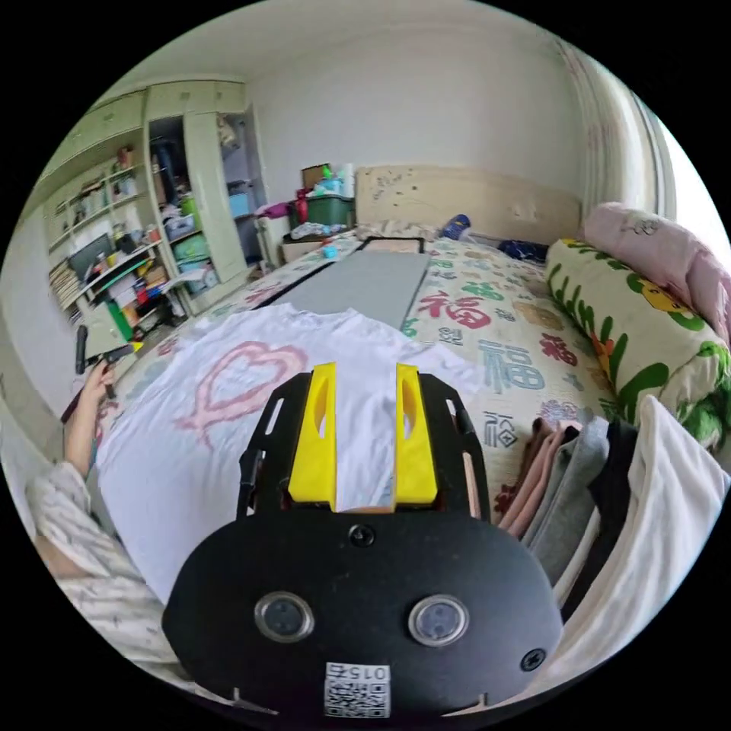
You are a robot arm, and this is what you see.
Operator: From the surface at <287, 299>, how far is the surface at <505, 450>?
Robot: 796 mm
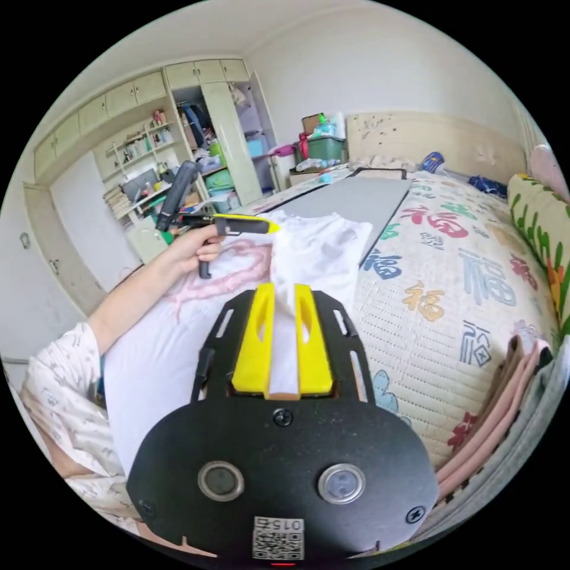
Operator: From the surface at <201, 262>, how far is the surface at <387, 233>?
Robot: 457 mm
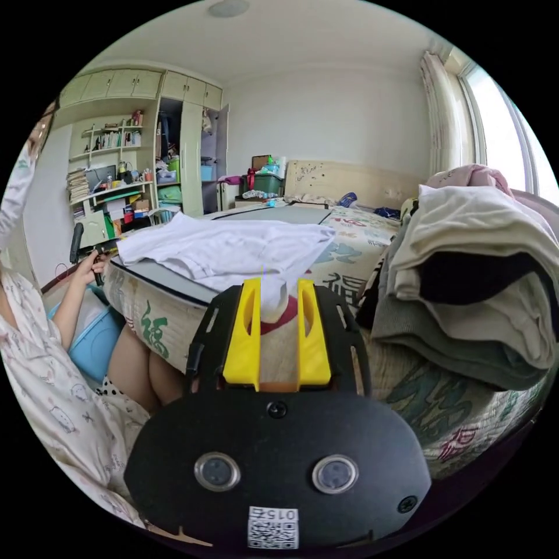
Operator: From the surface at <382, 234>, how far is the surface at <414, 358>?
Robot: 727 mm
